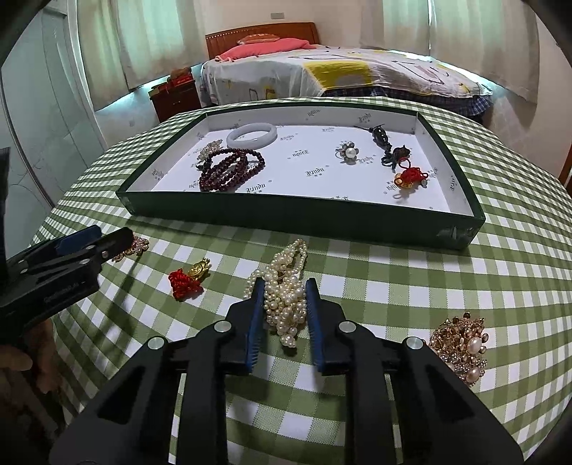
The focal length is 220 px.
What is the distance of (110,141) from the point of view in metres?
1.774

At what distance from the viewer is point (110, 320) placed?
0.124 metres

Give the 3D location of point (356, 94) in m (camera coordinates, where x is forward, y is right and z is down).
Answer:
(0.536, 0.206, -0.399)

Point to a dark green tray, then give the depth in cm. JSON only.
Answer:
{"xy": [300, 218], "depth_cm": 14.8}

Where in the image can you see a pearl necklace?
(284, 290)

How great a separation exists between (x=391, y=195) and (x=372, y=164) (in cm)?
5.1

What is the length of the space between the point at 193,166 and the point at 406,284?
10.35 inches

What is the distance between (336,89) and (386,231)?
546 mm

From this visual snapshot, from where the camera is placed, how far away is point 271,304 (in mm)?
113

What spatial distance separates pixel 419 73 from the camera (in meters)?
0.643

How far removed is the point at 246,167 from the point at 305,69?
42.5 cm

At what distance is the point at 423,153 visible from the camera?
0.220 metres

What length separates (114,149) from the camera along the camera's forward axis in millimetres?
430

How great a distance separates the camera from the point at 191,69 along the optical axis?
5.288ft

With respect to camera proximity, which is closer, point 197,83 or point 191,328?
point 191,328

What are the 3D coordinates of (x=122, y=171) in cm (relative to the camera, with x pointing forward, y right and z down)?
(30.4, -29.3, -10.5)

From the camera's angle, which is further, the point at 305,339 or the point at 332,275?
the point at 332,275

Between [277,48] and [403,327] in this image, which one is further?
[277,48]

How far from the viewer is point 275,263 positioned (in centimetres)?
13.9
